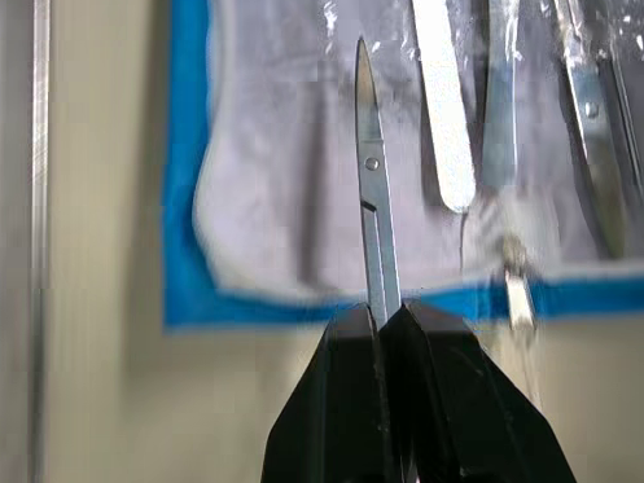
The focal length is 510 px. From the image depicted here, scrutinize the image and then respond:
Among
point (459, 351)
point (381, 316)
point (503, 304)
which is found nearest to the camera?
point (459, 351)

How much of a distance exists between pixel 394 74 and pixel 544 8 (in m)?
0.051

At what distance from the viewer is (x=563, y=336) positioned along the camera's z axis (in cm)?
13.8

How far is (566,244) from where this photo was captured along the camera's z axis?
14.2cm

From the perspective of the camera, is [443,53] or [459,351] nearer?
[459,351]

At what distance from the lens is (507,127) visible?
14.6 cm

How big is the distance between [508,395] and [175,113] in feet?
0.397

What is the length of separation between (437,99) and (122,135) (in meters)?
0.092

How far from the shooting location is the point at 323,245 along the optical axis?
14.2 cm

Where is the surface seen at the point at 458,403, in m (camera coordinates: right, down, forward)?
(0.017, 0.021, 0.063)

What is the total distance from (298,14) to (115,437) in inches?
5.17

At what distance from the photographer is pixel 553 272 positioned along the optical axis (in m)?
0.140

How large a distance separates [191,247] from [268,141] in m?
0.037

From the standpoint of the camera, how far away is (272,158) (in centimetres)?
14.8

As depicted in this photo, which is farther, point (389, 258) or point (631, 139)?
point (631, 139)

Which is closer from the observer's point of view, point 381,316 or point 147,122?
point 381,316

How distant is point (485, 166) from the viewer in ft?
0.475

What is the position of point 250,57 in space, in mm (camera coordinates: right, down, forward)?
(-21, -54, 154)

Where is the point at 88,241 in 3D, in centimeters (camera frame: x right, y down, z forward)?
(-6.7, 0.0, 14.8)

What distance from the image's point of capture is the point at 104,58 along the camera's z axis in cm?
15.8

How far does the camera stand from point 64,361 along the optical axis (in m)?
0.143

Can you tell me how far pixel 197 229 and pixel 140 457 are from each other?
0.212 ft

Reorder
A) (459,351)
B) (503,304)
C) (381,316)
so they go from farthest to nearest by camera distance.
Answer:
(503,304) → (381,316) → (459,351)
